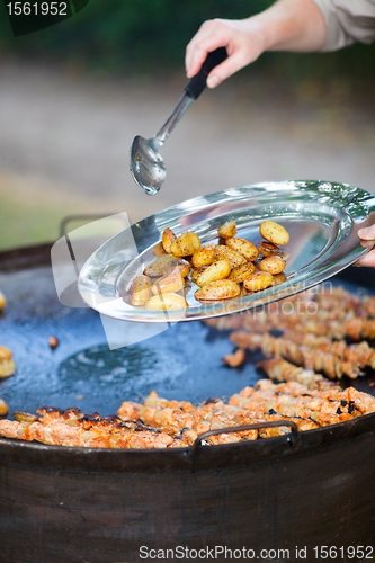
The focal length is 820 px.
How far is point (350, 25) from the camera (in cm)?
143.9
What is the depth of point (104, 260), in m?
1.101
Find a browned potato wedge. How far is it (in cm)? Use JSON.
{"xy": [217, 291], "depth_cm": 101.3}
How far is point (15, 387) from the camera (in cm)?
129.1
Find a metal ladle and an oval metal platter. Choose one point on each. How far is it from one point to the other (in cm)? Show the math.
Metal ladle: pixel (150, 146), depth ~ 117.0 cm
Oval metal platter: pixel (244, 205), depth ~ 121.4 cm
Gap across the image ~ 16.0 cm
Depth gap = 121.4 - 117.0 = 4.4 cm
Distance = sqrt(gap across the image**2 + depth gap**2) = sqrt(16.0**2 + 4.4**2) = 16.6 cm
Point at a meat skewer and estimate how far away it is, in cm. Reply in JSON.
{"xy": [307, 354], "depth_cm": 137.1}
